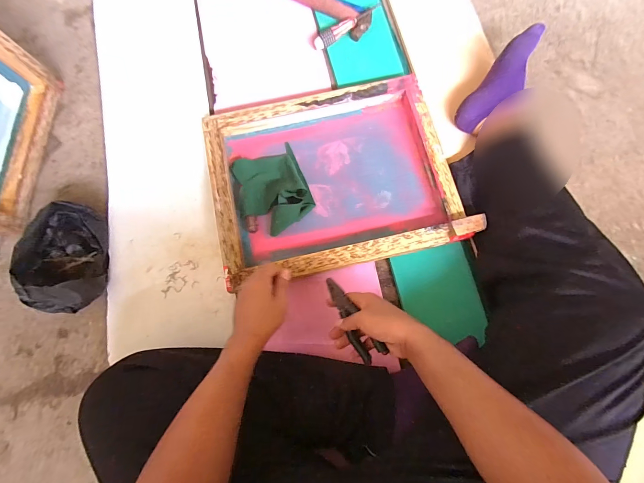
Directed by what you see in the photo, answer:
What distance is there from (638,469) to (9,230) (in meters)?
1.192

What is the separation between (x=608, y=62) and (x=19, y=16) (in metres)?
1.386

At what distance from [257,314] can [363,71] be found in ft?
1.953

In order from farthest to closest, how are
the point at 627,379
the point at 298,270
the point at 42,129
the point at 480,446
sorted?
1. the point at 42,129
2. the point at 298,270
3. the point at 627,379
4. the point at 480,446

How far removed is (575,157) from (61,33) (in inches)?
46.87

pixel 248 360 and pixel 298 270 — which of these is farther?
pixel 298 270

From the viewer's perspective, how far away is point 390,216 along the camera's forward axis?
65.3cm

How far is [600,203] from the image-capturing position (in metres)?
0.672

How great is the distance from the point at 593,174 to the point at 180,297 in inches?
35.39

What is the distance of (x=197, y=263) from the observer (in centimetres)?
62.2

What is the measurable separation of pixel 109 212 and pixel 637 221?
1.062m

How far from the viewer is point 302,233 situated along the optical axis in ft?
2.127

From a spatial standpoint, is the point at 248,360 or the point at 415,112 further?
the point at 415,112

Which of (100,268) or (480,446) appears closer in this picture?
(480,446)

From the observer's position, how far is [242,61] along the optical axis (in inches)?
28.80

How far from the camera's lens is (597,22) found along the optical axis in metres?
0.775

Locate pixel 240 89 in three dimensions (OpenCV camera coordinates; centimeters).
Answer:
(-18.5, -34.3, 72.1)

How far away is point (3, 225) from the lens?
0.595 meters

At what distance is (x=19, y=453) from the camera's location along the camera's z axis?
54.2cm

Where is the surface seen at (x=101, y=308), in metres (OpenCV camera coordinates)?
(-0.429, 0.132, 0.611)

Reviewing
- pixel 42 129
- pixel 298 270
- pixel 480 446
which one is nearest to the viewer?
pixel 480 446

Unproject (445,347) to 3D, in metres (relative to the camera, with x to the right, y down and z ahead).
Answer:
(0.155, 0.134, 0.401)

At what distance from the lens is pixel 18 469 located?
535 millimetres
